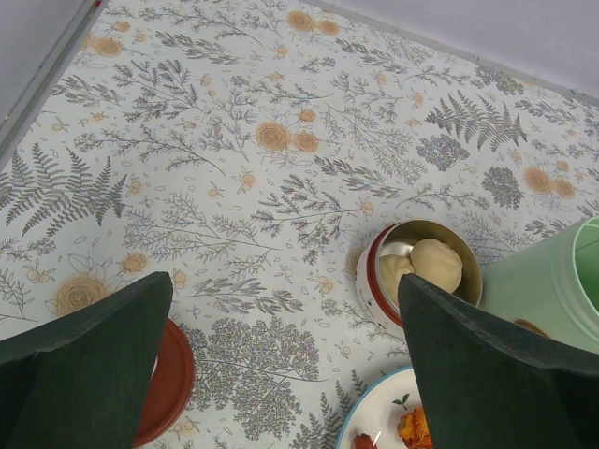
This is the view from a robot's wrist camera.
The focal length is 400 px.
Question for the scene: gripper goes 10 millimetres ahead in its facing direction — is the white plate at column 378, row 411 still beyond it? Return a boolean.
True
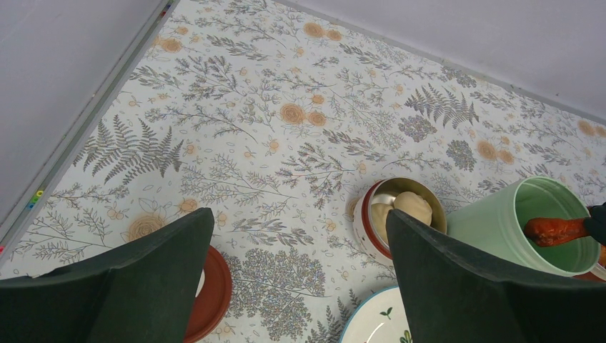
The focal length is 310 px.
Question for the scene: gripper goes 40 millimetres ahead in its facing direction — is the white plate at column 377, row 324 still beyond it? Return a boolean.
False
